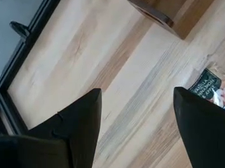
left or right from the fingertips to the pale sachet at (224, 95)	right
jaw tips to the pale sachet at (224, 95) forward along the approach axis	0.116m
